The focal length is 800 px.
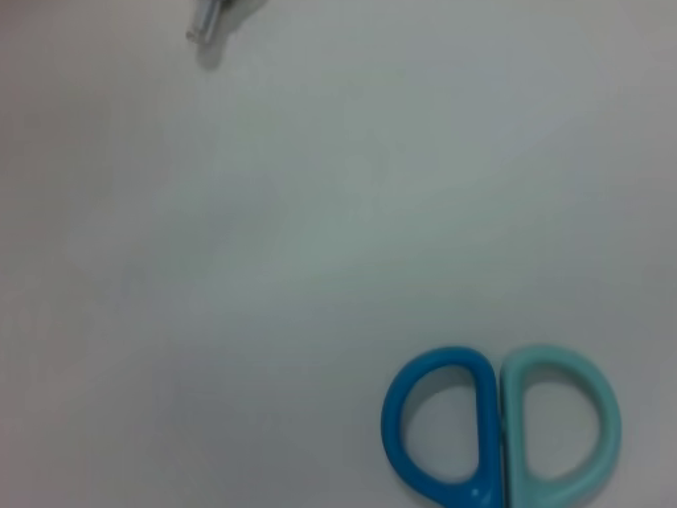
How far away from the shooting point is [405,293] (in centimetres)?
19.2

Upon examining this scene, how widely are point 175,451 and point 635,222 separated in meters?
0.121

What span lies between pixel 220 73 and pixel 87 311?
6.7 centimetres

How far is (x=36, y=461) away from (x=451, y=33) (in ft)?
0.471

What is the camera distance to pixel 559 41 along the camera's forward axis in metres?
0.194

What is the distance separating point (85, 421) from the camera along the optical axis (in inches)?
7.63

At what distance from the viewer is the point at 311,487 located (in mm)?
191

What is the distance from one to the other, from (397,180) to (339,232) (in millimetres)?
19

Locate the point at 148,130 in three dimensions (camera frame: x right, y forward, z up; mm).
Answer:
(-47, 197, 31)

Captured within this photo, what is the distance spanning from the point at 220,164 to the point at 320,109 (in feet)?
0.092

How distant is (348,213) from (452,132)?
32 mm

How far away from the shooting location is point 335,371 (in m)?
0.192

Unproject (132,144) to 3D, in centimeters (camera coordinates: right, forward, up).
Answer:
(-5.1, 19.7, 2.7)

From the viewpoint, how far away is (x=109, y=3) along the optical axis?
19.9 centimetres

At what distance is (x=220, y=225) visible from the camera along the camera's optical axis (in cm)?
19.5

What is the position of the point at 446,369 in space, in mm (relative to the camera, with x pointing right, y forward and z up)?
(25, 190, -27)

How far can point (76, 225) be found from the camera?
197mm

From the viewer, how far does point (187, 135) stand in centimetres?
19.6
